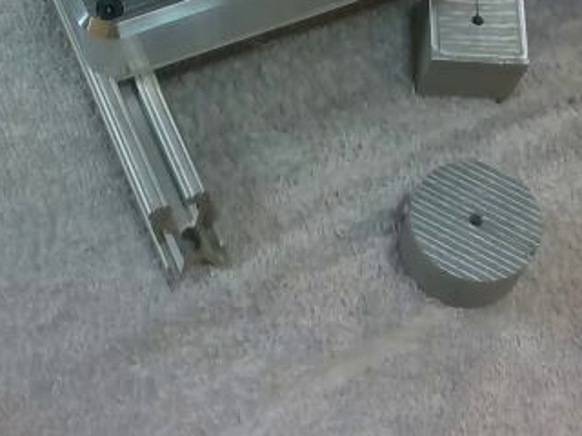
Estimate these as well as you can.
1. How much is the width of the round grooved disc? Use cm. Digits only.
4.7
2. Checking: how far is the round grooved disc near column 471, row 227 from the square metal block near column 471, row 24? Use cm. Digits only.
8.9
